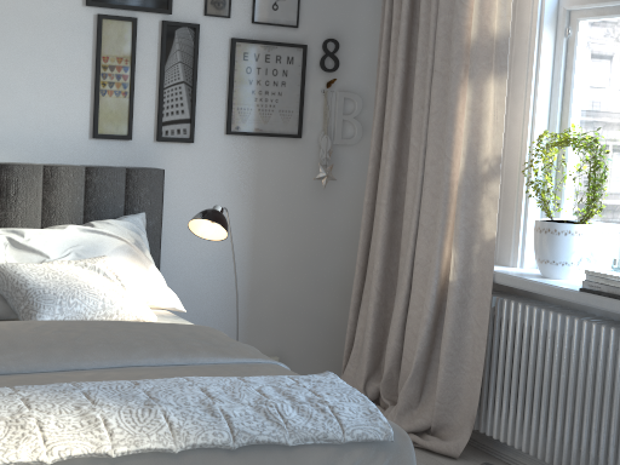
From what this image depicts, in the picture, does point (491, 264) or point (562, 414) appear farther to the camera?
point (491, 264)

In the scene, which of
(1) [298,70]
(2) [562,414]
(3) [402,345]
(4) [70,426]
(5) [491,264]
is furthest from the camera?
(1) [298,70]

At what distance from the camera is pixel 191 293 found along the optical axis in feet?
15.3

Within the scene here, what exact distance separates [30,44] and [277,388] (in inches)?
85.3

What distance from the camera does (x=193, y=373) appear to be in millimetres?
2980

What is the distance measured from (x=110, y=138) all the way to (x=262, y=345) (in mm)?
1179

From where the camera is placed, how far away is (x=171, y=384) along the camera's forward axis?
8.56 feet

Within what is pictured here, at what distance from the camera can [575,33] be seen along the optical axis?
4105 mm

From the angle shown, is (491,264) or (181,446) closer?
(181,446)

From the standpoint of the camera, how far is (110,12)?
172 inches

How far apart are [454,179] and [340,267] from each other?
1.00 metres

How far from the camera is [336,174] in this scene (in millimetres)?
4941

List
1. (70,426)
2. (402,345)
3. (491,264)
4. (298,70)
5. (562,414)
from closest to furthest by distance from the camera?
(70,426), (562,414), (491,264), (402,345), (298,70)

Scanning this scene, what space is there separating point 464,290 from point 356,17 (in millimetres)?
1466

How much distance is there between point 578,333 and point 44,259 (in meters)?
1.95

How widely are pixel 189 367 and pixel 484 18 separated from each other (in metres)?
1.83

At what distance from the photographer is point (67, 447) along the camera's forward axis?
7.29 feet

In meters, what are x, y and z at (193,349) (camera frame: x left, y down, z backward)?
(0.35, 0.35, -3.18)

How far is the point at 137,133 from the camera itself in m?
4.47

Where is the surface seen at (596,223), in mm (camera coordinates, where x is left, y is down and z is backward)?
(-1064, -34, -4034)

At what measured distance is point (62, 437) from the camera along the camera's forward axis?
2.24 m

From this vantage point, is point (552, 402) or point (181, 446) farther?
point (552, 402)

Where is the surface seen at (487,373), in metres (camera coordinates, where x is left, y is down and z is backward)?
(-0.68, 0.55, -4.18)
